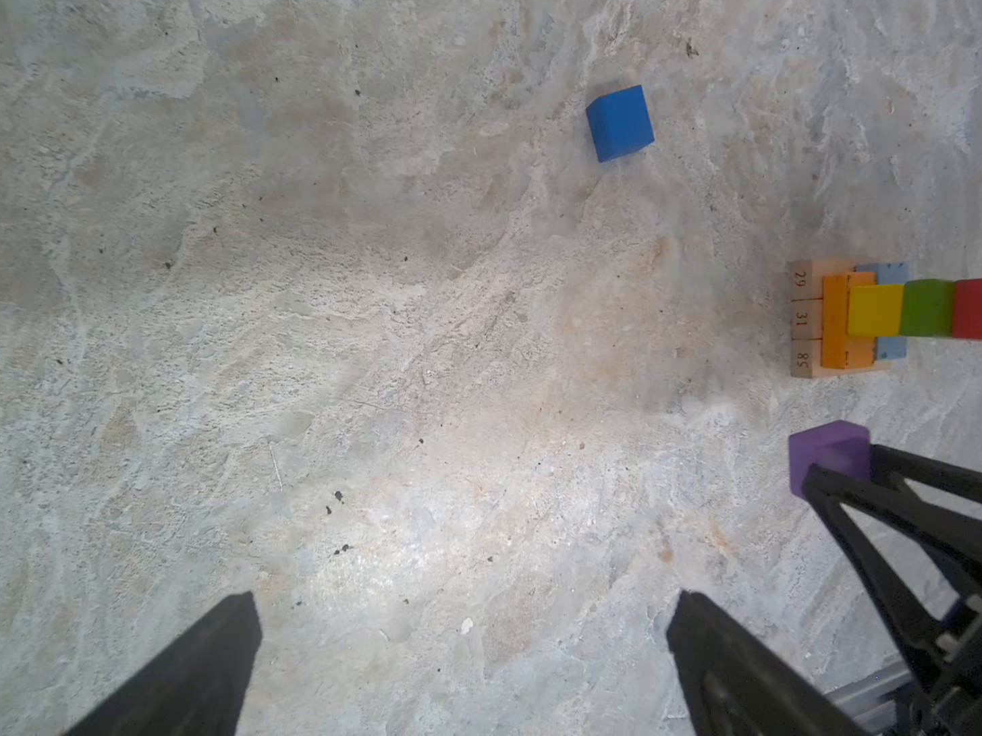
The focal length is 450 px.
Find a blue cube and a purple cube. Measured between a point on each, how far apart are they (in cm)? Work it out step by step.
Blue cube: pixel (616, 113), depth ≈ 25.3 cm
Purple cube: pixel (832, 444), depth ≈ 22.5 cm
Difference in the image plane ≈ 19.5 cm
Depth difference = 25.3 - 22.5 = 2.8 cm
Distance = √(difference in the image plane² + depth difference²) = √(19.5² + 2.8²) = 19.7 cm
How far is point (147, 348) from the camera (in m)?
0.207
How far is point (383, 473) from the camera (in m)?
0.240
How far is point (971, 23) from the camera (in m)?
0.350
